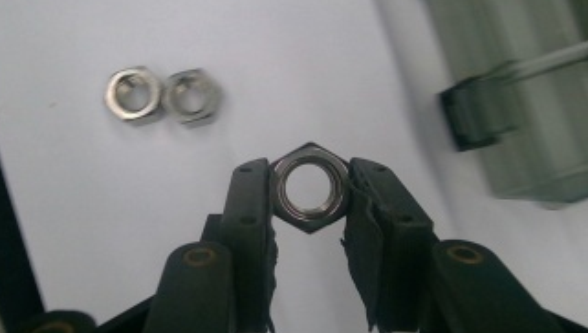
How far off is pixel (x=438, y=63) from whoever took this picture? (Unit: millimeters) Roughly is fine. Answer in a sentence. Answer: Pixel (x=438, y=63) has a depth from the camera of 178 millimeters.
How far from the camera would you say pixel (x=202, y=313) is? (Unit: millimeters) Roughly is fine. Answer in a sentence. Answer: From the lens, pixel (x=202, y=313) is about 55 millimeters away.
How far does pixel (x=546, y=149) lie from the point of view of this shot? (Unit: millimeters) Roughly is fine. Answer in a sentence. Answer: Pixel (x=546, y=149) is at a depth of 178 millimeters.
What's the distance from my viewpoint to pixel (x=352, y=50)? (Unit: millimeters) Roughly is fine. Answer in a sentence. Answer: The distance between the lens and pixel (x=352, y=50) is 175 millimeters.
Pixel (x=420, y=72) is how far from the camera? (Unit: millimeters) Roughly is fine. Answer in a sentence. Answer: The depth of pixel (x=420, y=72) is 177 millimeters.
